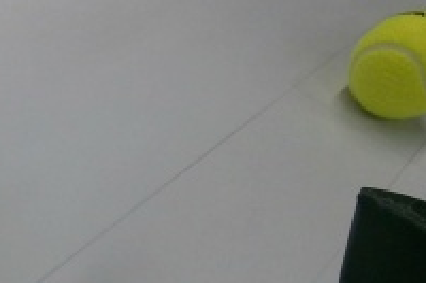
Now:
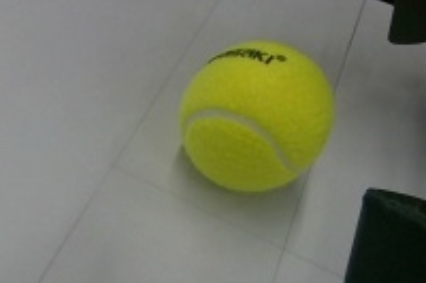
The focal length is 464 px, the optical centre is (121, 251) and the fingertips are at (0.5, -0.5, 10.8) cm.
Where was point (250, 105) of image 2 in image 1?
[410, 40]
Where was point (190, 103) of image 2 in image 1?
[364, 42]
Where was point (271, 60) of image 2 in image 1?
out of view
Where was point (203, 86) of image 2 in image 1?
[377, 31]
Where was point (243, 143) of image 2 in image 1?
[399, 66]
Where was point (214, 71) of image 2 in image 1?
[387, 22]
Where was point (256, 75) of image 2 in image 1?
[418, 22]
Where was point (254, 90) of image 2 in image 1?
[415, 30]
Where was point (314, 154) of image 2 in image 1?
out of view
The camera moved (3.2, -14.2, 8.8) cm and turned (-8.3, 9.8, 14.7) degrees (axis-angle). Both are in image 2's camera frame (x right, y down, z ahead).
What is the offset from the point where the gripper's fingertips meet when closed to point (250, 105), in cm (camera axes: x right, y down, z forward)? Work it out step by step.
In image 1: (410, 40)
Lens distortion: small
Corrected for the turn = (410, 40) rotated by (8.3, -9.8, -14.7) degrees = (260, -85)
Parallax in y = -85 − 105 = -190 px
Pixels from centre = -85 − 251 = -336 px
Depth = (focal length × move down − pixels from centre × move ahead) ÷ parallax = (464 × (-14.2) − (-336) × 8.8) ÷ (-190) = (-6588.8 − (-2956.8)) ÷ (-190) = -3632 ÷ (-190) = 19.1 cm
Right of the camera = (x − centre x) × depth ÷ focal length = (250 − 121) × 19.1 ÷ 464 = 5.3 cm
Down from the camera = (y − centre y) × depth ÷ focal length = (105 − 251) × 19.1 ÷ 464 = -6.0 cm
From the fingertips = (right, down, depth) − fingertips = (5.3, -6.0, 19.1) − (0.5, -0.5, 10.8) = (4.8, -5.5, 8.3) cm
Is that point where the fingertips would close? no
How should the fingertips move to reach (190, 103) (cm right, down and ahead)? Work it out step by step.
In image 1: (364, 42)
Lens distortion: small
Corrected for the turn = (364, 42) rotated by (8.3, -9.8, -14.7) degrees = (218, -76)
Parallax in y = -76 − 103 = -179 px
Pixels from centre = -76 − 251 = -327 px
Depth = (focal length × move down − pixels from centre × move ahead) ÷ parallax = (464 × (-14.2) − (-327) × 8.8) ÷ (-179) = (-6588.8 − (-2877.6)) ÷ (-179) = -3711.2 ÷ (-179) = 20.7 cm
Right of the camera = (x − centre x) × depth ÷ focal length = (190 − 121) × 20.7 ÷ 464 = 3.1 cm
Down from the camera = (y − centre y) × depth ÷ focal length = (103 − 251) × 20.7 ÷ 464 = -6.6 cm
From the fingertips = (right, down, depth) − fingertips = (3.1, -6.6, 20.7) − (0.5, -0.5, 10.8) = (2.6, -6.1, 9.9) cm
Is that point where the fingertips would close? no
